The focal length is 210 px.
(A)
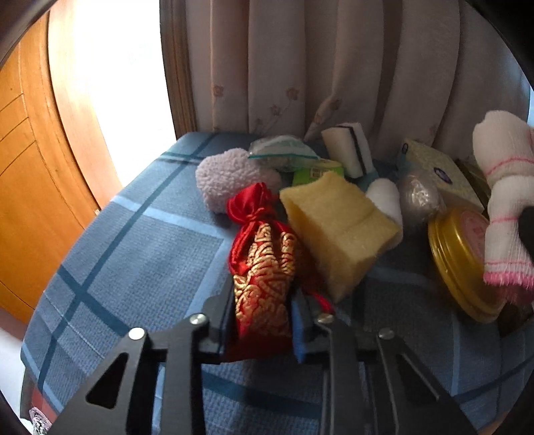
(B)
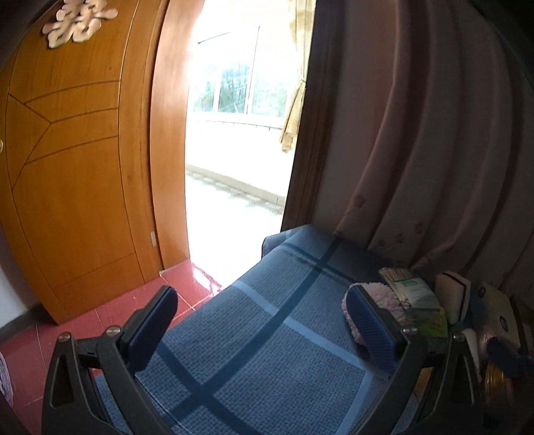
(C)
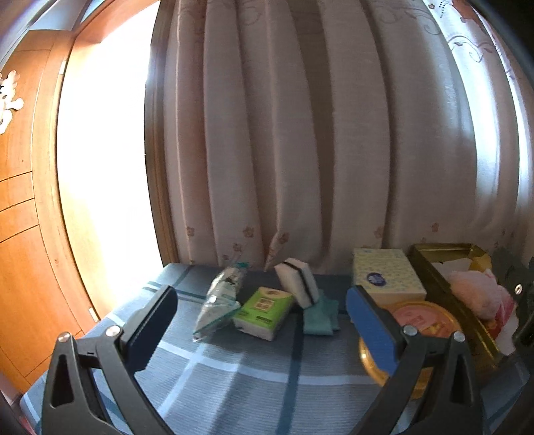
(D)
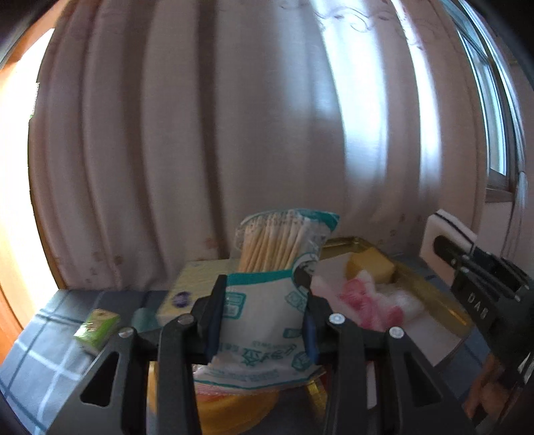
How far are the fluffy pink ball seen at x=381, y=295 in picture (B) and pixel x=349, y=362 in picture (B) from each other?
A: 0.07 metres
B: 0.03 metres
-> A
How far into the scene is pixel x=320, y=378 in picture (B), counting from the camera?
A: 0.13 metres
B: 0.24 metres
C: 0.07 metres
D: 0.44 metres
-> A
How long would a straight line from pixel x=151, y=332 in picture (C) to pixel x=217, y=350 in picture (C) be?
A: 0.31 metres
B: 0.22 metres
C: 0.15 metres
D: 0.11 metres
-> C
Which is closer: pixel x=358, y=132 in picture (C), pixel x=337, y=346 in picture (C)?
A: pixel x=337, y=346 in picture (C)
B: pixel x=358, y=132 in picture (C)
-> A
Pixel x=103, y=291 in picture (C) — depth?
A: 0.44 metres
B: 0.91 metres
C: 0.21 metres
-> B
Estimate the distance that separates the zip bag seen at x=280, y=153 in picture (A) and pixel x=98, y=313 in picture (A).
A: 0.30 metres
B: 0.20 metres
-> B
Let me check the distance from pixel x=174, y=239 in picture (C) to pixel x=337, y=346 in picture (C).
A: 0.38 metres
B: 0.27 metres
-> A
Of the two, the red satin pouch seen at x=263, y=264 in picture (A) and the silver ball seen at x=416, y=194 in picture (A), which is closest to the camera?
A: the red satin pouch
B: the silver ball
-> A
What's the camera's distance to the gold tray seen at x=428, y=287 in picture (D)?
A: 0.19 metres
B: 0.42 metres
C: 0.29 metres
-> A
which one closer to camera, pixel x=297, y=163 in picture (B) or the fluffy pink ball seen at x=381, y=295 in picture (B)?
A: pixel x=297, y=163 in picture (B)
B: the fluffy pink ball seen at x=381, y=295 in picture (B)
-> B
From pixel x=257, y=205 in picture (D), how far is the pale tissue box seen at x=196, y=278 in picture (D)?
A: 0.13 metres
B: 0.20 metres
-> A
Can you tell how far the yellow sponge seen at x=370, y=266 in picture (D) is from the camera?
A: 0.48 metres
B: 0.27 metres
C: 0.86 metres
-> B
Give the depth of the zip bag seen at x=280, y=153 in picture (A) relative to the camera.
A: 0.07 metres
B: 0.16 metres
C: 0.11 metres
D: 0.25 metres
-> B
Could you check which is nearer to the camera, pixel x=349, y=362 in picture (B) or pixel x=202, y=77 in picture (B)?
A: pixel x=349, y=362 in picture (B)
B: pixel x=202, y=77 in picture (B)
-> A
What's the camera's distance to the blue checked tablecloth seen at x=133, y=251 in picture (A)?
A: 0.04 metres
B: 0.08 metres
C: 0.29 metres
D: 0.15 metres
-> D
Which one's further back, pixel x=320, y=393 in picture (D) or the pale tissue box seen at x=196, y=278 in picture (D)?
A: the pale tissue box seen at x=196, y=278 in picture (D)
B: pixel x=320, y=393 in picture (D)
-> A
